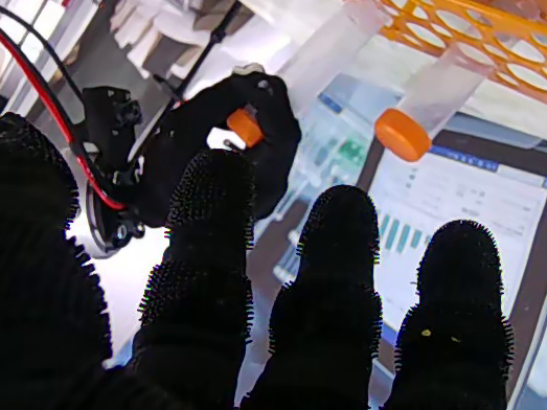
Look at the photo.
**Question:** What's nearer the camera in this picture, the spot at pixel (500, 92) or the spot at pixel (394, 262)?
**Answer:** The spot at pixel (500, 92).

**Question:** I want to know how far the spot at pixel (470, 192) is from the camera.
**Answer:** 32.4 inches.

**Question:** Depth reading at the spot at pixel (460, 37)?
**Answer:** 12.8 inches.

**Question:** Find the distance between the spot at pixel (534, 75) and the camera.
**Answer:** 13.1 inches.

